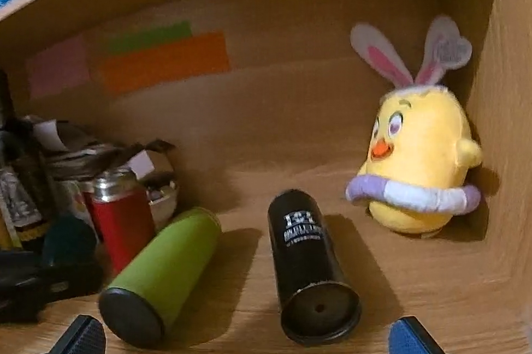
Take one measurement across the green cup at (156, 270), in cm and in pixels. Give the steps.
True size ≈ 6.1 cm
Edge pixels: (135, 257), (191, 291)
Apparent size = √((191 − 135)² + (291 − 257)²) = 66 px
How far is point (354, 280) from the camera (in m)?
0.330
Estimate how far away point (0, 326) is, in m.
0.321
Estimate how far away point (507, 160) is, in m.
0.266
